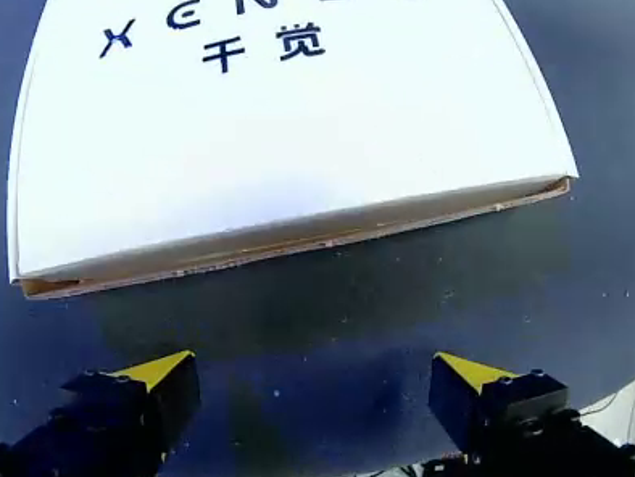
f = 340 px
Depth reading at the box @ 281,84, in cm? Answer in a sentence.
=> The distance between the lens and the box @ 281,84 is 9.0 cm.
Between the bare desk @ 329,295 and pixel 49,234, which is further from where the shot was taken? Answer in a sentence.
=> Seen from the camera, of pixel 49,234 and the bare desk @ 329,295 the further one is the bare desk @ 329,295.
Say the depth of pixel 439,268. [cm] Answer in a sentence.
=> The estimated depth of pixel 439,268 from the camera is 12.5 cm.
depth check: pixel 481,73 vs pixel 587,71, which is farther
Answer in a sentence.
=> Looking at pixel 481,73 and pixel 587,71, the one further back is pixel 587,71.
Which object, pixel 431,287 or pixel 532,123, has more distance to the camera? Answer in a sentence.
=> From the camera's viewpoint, the farther of pixel 431,287 and pixel 532,123 is pixel 431,287.
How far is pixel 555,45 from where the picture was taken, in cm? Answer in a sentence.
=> The distance from the camera to pixel 555,45 comes out to 13.5 cm.
